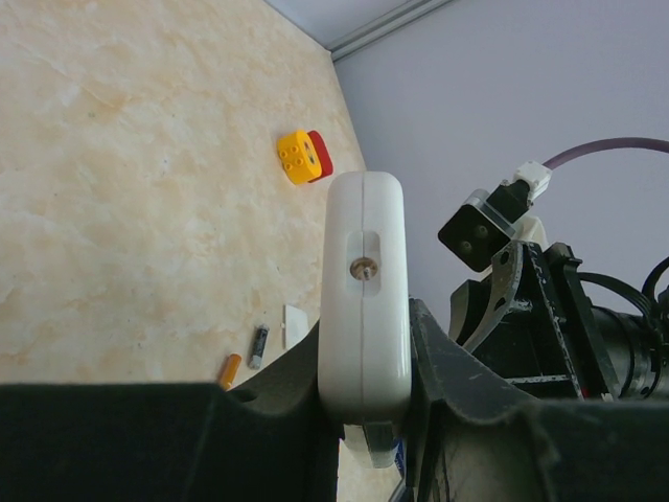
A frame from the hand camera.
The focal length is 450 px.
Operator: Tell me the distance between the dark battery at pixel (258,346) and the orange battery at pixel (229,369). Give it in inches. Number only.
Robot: 1.8
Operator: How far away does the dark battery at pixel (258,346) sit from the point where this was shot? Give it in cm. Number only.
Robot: 42.0
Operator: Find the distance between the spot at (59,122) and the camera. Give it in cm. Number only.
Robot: 32.5
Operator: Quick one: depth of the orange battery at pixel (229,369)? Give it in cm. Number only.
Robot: 37.9
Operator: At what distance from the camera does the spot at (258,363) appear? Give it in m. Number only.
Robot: 0.412
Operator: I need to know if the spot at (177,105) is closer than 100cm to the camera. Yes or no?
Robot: yes
